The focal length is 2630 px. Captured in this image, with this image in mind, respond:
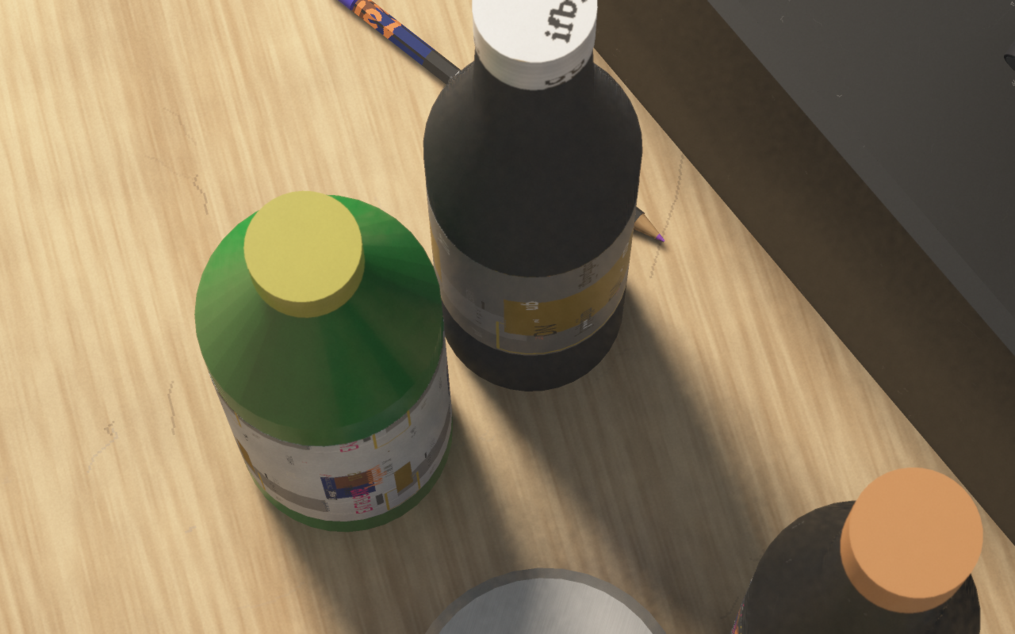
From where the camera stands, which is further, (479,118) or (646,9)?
(646,9)

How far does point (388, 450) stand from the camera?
0.750m

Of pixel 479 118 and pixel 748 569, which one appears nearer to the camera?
pixel 479 118

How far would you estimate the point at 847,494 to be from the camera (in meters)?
0.830

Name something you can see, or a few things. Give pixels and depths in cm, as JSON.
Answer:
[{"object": "bottle", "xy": [329, 359], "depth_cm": 69.3}]

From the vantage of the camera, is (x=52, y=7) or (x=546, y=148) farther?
(x=52, y=7)

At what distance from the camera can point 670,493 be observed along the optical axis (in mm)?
830

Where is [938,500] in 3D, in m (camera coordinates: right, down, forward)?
(0.097, 0.041, 0.592)

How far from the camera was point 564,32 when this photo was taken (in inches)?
24.68

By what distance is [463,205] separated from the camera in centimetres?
70.5

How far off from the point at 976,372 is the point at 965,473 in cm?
7.6

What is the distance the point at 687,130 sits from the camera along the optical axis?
0.844 metres

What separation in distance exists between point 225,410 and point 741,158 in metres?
0.182

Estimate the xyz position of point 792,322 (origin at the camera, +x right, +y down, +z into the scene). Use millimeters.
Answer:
(92, 2, 847)

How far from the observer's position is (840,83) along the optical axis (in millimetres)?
869

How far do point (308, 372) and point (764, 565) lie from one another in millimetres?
130

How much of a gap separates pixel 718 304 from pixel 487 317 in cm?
10.4

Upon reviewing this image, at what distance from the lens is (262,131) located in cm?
86.8
